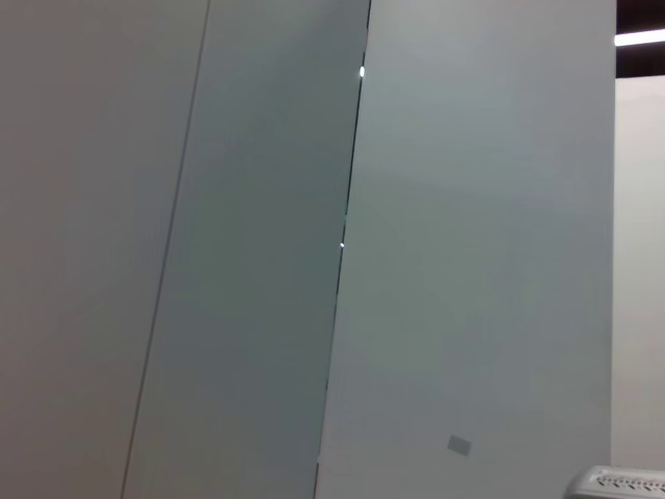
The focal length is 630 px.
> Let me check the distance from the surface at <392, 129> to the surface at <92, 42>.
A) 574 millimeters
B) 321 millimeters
A
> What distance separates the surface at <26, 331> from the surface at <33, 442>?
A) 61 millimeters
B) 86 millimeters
B
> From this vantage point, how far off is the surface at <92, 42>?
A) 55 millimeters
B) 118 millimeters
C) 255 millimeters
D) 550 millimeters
D
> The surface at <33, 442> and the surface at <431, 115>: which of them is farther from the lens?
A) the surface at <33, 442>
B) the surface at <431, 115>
B
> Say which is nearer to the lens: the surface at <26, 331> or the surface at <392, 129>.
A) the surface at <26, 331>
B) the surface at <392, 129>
A
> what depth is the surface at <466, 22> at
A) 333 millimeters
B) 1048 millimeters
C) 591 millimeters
B
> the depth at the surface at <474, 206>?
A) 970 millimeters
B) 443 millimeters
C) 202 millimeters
A
